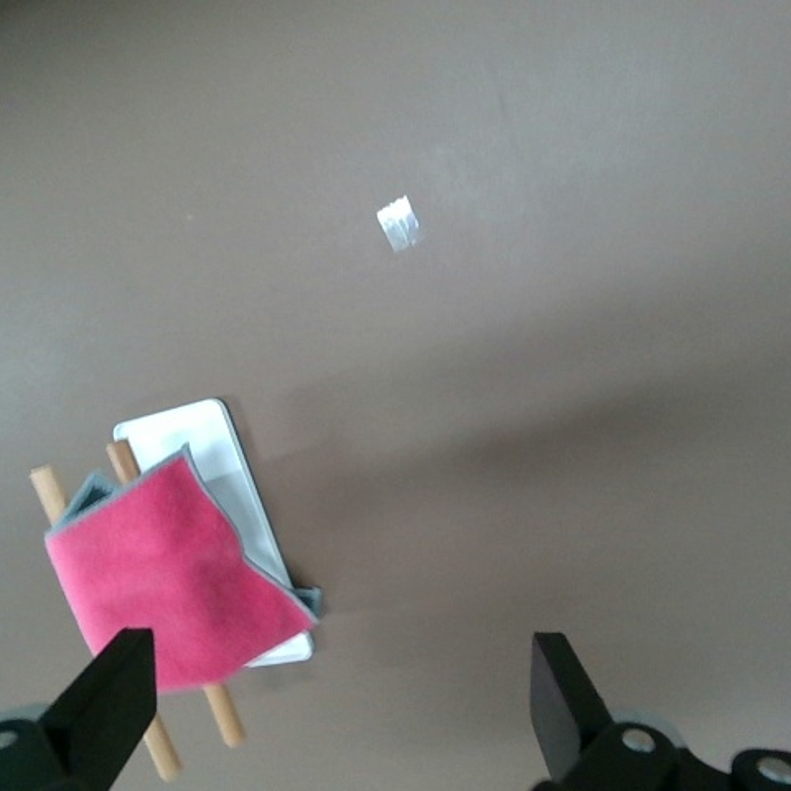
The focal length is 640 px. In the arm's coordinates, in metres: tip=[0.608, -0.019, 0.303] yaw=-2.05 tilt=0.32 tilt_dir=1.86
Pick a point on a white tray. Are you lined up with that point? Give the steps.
White tray: at (219, 454)
Where the gripper would land: (473, 356)
Error right in the picture ≈ -0.204 m
Error up in the picture ≈ -0.087 m
Picture right, in the arm's axes = (cos(yaw), sin(yaw)) = (cos(-2.05), sin(-2.05)) = (-0.461, -0.887)
Picture up, in the arm's axes = (-sin(yaw), cos(yaw)) = (0.887, -0.461)
Move = error right * picture right + error up * picture up = -0.204 * (-0.461, -0.887) + (-0.087) * (0.887, -0.461) = (0.017, 0.221) m
Target = tip + move = (0.608, -0.019) + (0.017, 0.221) = (0.625, 0.202) m
Distance to move = sqrt(0.017^2 + 0.221^2) = 0.222 m
Lined up (within 0.02 m)? 0.222 >= 0.02, so no
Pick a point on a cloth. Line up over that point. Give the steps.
Cloth: at (170, 585)
Where the gripper would land: (473, 356)
Error right in the picture ≈ -0.192 m
Error up in the picture ≈ -0.140 m
Picture right, in the arm's axes = (cos(yaw), sin(yaw)) = (cos(-2.05), sin(-2.05)) = (-0.461, -0.887)
Picture up, in the arm's axes = (-sin(yaw), cos(yaw)) = (0.887, -0.461)
Move = error right * picture right + error up * picture up = -0.192 * (-0.461, -0.887) + (-0.140) * (0.887, -0.461) = (-0.036, 0.235) m
Target = tip + move = (0.608, -0.019) + (-0.036, 0.235) = (0.572, 0.216) m
Distance to move = sqrt((-0.036)^2 + 0.235^2) = 0.238 m
Lined up before moving (within 0.02 m)? 0.238 >= 0.02, so no
